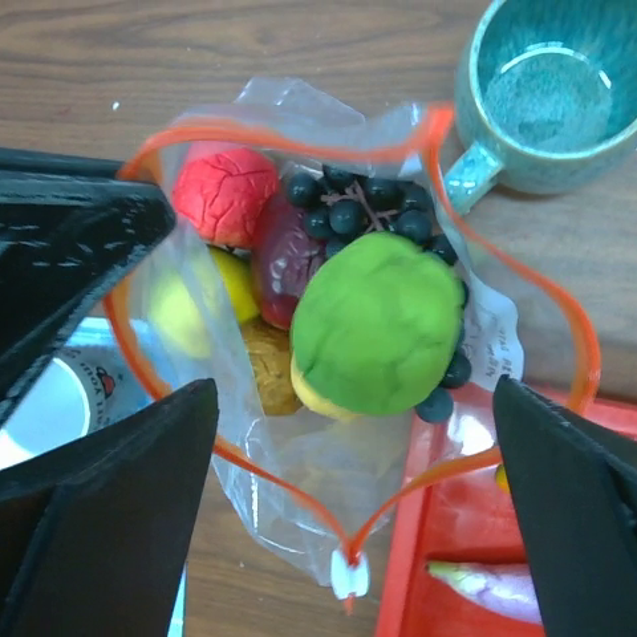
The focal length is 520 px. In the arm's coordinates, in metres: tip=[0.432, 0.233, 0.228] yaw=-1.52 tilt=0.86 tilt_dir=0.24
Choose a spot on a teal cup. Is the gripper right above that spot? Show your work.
Teal cup: at (564, 80)
Going straight down, the gripper lands at: (382, 368)
Error right in the picture ≈ 0.087 m
Error up in the picture ≈ 0.160 m
Picture right, in the arm's axes = (cos(yaw), sin(yaw)) = (cos(-1.52), sin(-1.52)) = (0.051, -0.999)
Picture up, in the arm's axes = (-sin(yaw), cos(yaw)) = (0.999, 0.051)
Move = error right · picture right + error up · picture up = 0.087 · (0.051, -0.999) + 0.160 · (0.999, 0.051) = (0.164, -0.079) m
New position = tip + move = (0.432, 0.233) + (0.164, -0.079) = (0.596, 0.154) m
Distance to move = √(0.164² + (-0.079)²) = 0.182 m
Lined up (within 0.02 m)? 0.182 ≥ 0.02, so no
